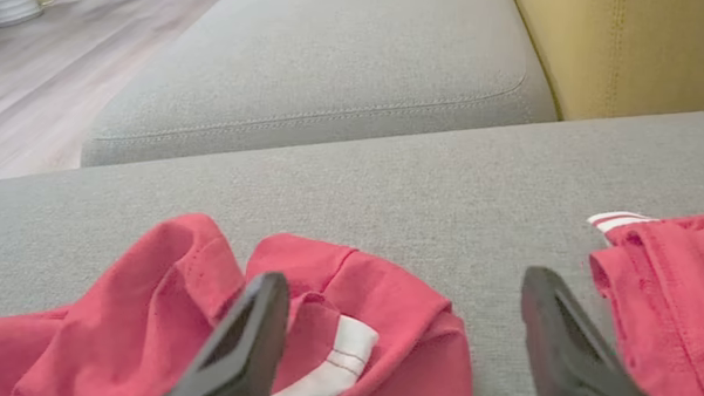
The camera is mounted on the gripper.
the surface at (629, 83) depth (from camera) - 21 inches.
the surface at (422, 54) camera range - 27 inches.
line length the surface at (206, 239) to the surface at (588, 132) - 13 inches.
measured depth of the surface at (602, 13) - 21 inches.
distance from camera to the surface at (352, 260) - 9 inches.
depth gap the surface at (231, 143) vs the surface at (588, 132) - 10 inches.
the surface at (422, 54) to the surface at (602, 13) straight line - 8 inches.
